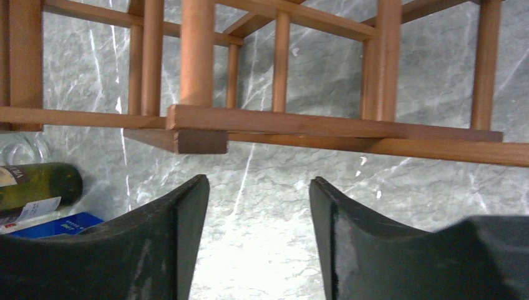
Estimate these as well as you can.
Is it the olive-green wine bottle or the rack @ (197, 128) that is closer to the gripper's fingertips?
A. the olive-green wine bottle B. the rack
B
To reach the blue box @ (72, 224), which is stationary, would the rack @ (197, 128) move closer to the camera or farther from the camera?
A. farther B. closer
A
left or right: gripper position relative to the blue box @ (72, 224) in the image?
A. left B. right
B
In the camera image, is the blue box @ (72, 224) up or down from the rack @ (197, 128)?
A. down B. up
A
